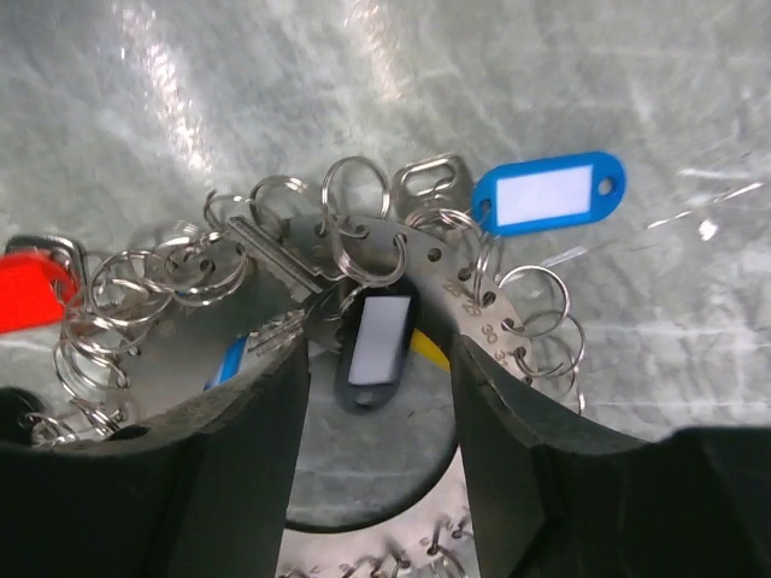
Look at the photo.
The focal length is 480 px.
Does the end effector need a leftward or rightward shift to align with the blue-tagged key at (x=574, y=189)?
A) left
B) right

B

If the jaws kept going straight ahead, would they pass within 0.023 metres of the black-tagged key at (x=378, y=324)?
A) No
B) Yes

B

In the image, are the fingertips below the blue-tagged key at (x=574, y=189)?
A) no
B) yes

B

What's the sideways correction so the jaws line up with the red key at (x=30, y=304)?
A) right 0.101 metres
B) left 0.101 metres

B

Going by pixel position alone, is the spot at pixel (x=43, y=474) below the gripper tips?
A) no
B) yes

B

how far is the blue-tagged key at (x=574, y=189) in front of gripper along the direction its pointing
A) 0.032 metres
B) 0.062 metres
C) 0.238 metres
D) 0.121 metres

A

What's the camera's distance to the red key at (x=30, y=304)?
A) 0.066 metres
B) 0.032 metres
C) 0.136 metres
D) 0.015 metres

C

